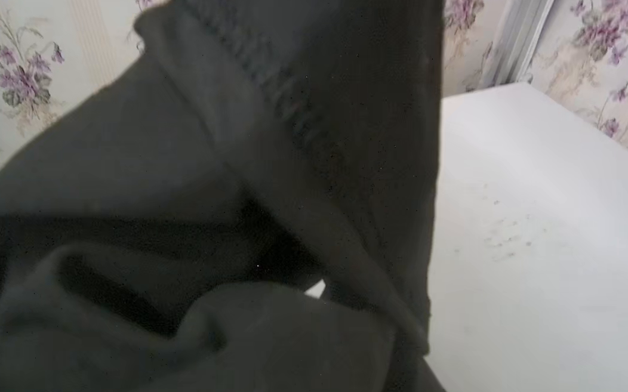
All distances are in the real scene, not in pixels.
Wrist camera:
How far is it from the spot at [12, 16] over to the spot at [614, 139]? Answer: Roughly 82.3 cm.
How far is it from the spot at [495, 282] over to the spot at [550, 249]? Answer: Roughly 8.3 cm.
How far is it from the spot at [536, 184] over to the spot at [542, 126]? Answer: Roughly 13.3 cm.
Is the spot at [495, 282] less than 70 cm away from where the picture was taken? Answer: yep
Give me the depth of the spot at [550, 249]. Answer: Estimated at 48.0 cm.
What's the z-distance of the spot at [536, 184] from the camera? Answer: That's 56.1 cm.
